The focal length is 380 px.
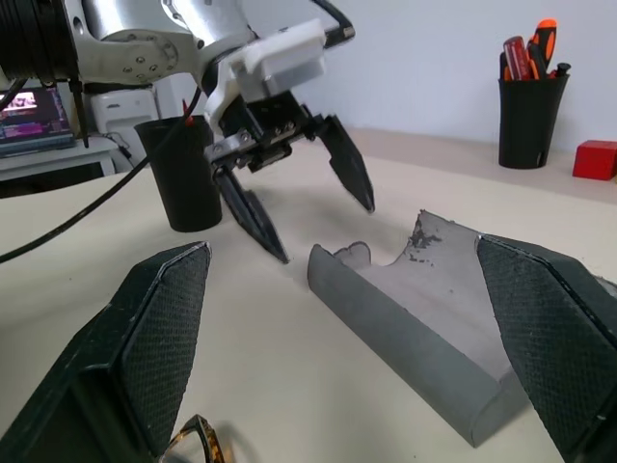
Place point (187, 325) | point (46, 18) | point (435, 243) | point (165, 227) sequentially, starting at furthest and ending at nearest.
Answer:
point (165, 227)
point (435, 243)
point (46, 18)
point (187, 325)

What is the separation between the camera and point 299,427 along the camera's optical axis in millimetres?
181

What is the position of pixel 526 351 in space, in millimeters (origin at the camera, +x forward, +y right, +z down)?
(78, 46, 25)

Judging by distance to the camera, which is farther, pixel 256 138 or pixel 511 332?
pixel 256 138

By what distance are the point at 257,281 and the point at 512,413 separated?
190mm

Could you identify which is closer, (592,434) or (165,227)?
(592,434)

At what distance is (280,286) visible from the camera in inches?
11.53

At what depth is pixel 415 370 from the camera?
0.194m

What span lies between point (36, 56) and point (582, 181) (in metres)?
0.551

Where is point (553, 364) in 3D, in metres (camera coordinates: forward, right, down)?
(0.069, 0.045, 0.025)

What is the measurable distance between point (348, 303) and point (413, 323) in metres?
0.054

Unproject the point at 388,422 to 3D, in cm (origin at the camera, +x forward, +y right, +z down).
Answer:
(18.1, 3.9, 9.2)

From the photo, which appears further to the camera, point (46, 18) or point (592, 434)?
point (46, 18)

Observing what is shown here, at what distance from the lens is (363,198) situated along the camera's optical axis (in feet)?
0.975

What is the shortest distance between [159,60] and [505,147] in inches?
18.54

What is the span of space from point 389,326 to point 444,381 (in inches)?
1.64

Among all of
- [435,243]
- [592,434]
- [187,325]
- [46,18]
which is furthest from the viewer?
[435,243]

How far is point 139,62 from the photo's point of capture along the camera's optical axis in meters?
0.253

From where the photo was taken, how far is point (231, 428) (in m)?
0.183

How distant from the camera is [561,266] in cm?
7.1

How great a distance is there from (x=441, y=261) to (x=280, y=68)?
7.40 inches

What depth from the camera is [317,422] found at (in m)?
0.183

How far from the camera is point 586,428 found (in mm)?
62
